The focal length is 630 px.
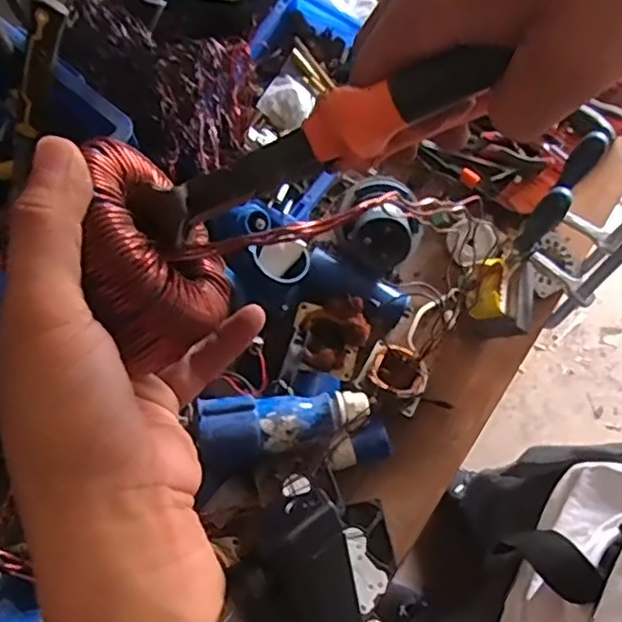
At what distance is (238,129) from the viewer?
2.672 feet

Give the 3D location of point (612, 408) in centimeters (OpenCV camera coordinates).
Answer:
(70.3, 22.7, 146.3)

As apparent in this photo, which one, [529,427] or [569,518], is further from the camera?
[529,427]

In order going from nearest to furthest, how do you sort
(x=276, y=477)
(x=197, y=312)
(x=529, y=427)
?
1. (x=197, y=312)
2. (x=276, y=477)
3. (x=529, y=427)

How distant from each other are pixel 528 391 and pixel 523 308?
79.0 cm

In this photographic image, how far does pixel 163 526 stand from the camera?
0.20 meters

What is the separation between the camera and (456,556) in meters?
1.27

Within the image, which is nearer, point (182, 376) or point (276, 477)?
point (182, 376)

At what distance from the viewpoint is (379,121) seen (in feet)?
0.66

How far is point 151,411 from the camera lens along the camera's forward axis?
0.813 ft

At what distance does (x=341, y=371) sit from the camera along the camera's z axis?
74.6 cm

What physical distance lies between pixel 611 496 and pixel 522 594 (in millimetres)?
101

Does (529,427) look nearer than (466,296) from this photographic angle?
No

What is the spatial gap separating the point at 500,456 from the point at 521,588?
1.01 m

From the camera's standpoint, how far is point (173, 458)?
8.29 inches

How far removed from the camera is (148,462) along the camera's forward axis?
0.655ft

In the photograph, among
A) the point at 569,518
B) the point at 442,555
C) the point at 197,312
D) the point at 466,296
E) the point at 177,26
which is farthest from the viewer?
the point at 442,555

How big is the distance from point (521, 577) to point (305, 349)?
1.127ft

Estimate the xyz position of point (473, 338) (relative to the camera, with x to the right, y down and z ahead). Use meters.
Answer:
(0.203, 0.034, 0.787)

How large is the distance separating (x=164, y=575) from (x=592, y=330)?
1.53 metres

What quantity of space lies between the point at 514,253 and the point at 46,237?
2.196 ft

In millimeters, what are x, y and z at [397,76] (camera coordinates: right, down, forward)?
(28, -76, 204)

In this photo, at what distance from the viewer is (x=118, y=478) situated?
18.6 cm
